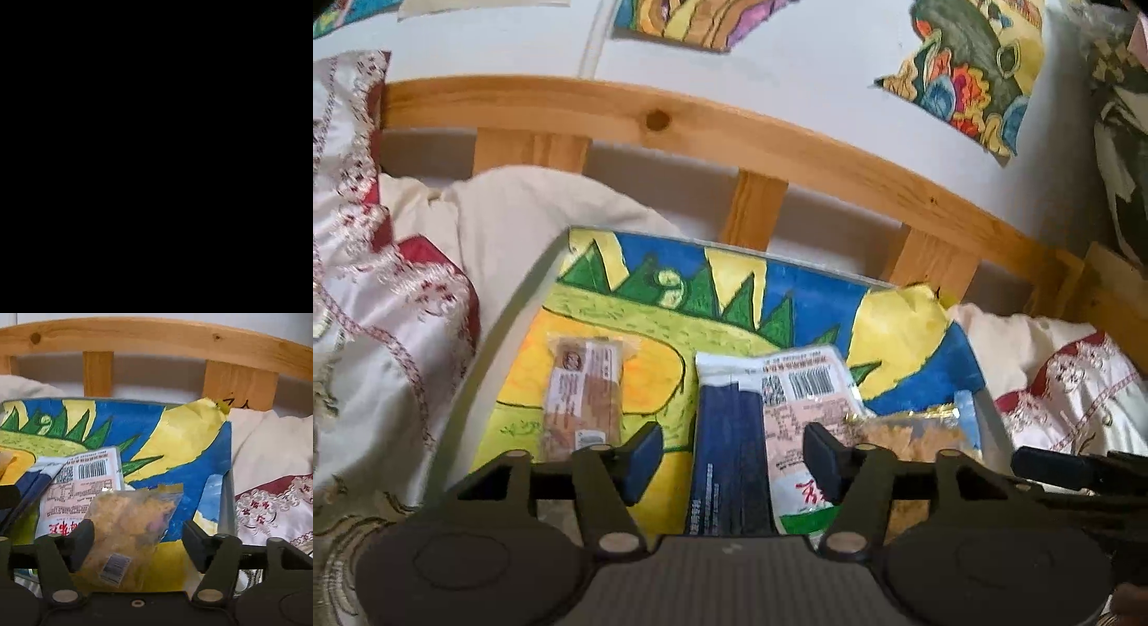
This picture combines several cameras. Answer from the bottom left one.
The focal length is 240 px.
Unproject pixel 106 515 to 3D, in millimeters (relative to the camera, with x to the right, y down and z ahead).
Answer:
(-43, 40, 206)

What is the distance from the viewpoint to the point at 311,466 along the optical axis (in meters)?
0.261

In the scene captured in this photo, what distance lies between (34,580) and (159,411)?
25.6cm

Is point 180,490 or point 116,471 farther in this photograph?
point 116,471

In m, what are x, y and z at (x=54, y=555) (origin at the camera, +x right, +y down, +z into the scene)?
(-0.035, 0.030, 0.076)

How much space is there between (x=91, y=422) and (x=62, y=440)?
0.048 metres

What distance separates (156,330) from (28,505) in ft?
0.937

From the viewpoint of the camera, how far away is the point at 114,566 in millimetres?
154

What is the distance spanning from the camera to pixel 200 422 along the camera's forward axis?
31.2 centimetres

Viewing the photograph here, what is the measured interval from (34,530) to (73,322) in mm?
301

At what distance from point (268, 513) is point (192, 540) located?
159mm

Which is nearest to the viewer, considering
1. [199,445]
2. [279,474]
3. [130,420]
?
[279,474]

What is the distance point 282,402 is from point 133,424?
25.2 centimetres

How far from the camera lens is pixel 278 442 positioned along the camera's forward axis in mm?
289

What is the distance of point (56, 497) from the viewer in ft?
0.818

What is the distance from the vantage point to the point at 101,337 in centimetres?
32.7

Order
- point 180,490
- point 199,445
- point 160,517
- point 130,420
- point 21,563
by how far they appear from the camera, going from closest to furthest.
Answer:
1. point 21,563
2. point 160,517
3. point 180,490
4. point 199,445
5. point 130,420

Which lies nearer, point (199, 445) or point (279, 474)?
point (279, 474)

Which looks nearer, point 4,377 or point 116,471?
point 116,471

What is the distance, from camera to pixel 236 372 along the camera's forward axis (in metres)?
0.341

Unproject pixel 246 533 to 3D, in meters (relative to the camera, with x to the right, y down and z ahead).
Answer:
(0.091, 0.064, 0.231)

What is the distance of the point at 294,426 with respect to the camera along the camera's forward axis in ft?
0.997

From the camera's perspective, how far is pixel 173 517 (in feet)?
0.784
